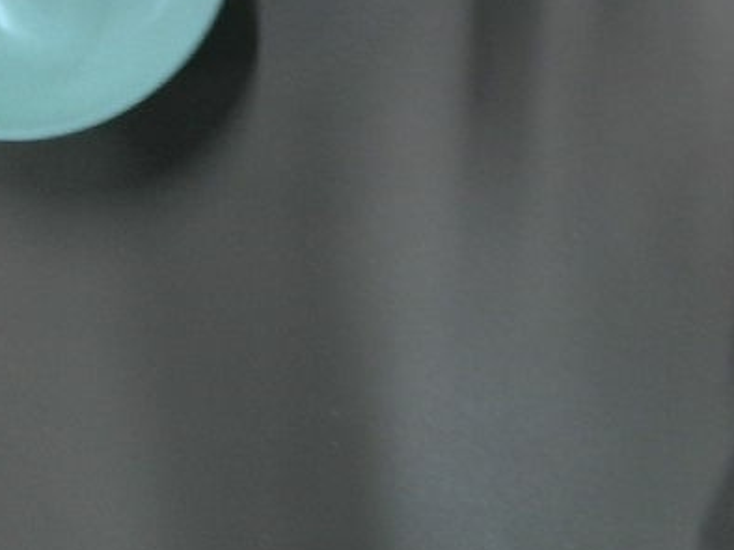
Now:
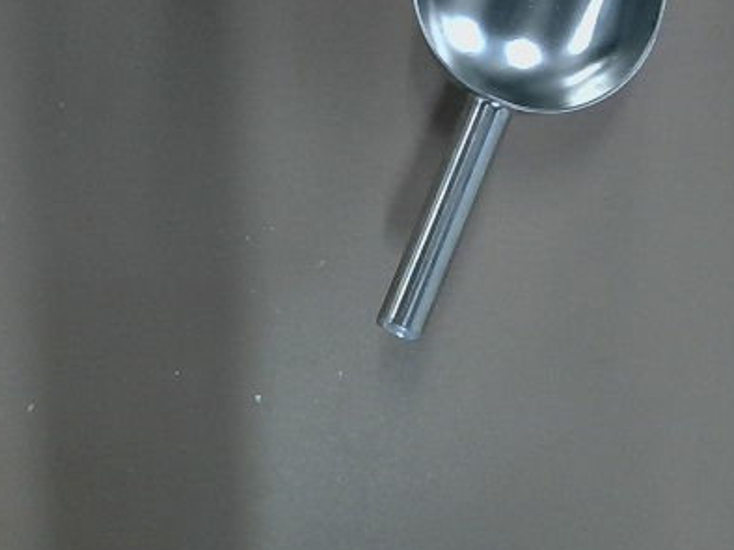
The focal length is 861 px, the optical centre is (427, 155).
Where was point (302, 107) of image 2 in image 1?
[608, 412]
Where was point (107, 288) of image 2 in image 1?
out of view
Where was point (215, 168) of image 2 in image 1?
[509, 483]
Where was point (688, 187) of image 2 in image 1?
out of view
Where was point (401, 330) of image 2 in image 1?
out of view
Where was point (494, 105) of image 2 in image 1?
out of view
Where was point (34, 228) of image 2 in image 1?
out of view
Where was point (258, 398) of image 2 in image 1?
out of view
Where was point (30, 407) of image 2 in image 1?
out of view
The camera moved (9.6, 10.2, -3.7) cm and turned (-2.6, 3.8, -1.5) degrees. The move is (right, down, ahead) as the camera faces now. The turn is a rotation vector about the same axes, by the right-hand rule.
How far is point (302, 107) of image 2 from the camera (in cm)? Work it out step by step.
In image 1: (608, 412)
Lens distortion: small
Without the rotation = (608, 412) rotated by (2.6, -3.8, 1.5) degrees = (541, 371)
Disparity in y = 371 - 107 = 264 px
Pixels from centre = 371 - 155 = 216 px
Depth = (focal length × move down - pixels from centre × move ahead) / disparity = (861 × 10.2 - 216 × (-3.7)) / 264 = (8782.2 - (-799.2)) / 264 = 9581.4 / 264 = 36.3 cm
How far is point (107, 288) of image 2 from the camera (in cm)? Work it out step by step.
In image 1: out of view, so can't triangulate
Estimated depth ≈ 36.7 cm
